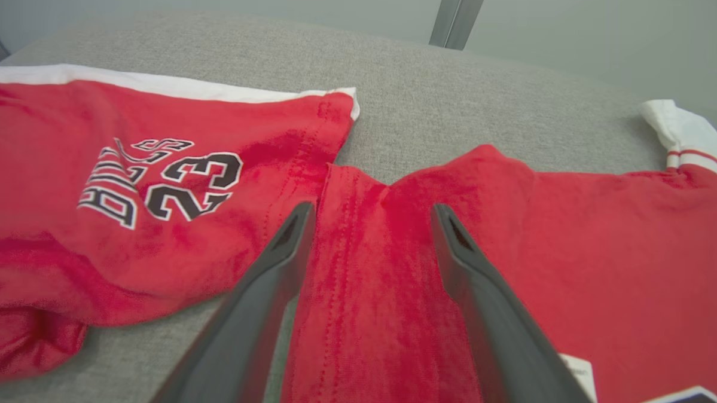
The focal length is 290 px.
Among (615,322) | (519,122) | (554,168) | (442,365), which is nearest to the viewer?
(442,365)

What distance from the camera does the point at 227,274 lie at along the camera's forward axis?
0.341 ft

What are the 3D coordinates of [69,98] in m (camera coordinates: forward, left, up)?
(0.161, 0.166, 0.059)

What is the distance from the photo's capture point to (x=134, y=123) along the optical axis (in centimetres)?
14.6

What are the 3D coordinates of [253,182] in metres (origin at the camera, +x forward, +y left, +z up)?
(0.128, 0.046, 0.009)

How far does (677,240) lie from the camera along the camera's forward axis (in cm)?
14.6

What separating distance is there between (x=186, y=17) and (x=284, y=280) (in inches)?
11.76

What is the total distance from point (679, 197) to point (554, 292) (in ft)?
0.40

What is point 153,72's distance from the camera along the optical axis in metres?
0.19

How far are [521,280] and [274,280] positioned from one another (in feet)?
0.35

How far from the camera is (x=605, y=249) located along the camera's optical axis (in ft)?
0.46

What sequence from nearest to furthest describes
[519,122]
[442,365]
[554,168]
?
[442,365] → [554,168] → [519,122]

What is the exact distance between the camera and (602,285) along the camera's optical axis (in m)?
0.13

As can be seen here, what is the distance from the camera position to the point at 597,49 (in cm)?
53.8

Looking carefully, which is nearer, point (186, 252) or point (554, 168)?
point (186, 252)

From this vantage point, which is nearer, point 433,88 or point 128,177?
point 128,177

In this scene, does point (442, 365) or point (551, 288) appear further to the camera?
point (551, 288)

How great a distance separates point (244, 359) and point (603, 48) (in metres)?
0.77

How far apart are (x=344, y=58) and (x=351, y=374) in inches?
8.59

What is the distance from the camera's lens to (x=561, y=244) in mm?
138

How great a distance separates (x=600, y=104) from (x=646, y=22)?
0.47 metres

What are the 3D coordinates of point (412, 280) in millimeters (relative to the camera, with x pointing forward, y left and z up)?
(116, -22, -31)

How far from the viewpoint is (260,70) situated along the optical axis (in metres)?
0.20
